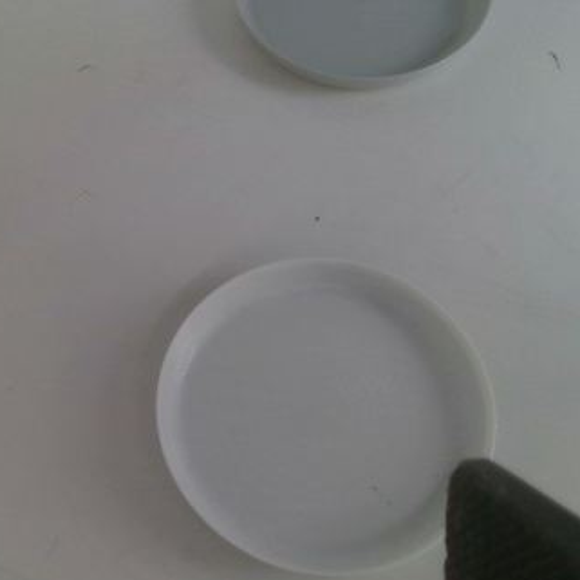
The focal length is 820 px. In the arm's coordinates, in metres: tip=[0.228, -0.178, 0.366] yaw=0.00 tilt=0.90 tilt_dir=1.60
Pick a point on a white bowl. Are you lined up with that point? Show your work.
White bowl: at (326, 414)
Where the gripper would land if lowered straight down: below the image
Gap right in the image ≈ 0.062 m
Gap up in the image ≈ 0.149 m
Image right, in the arm's axes = (cos(yaw), sin(yaw)) = (cos(0.00), sin(0.00)) = (1.000, 0.000)
Image up, in the arm's axes = (-sin(yaw), cos(yaw)) = (0.000, 1.000)
Move = gap right * image right + gap up * image up = 0.062 * (1.000, 0.000) + 0.149 * (0.000, 1.000) = (0.062, 0.149) m
Target = tip + move = (0.228, -0.178) + (0.062, 0.149) = (0.290, -0.029) m
Distance to move = sqrt(0.062^2 + 0.149^2) = 0.161 m
Lined up (within 0.02 m)? 0.161 >= 0.02, so no
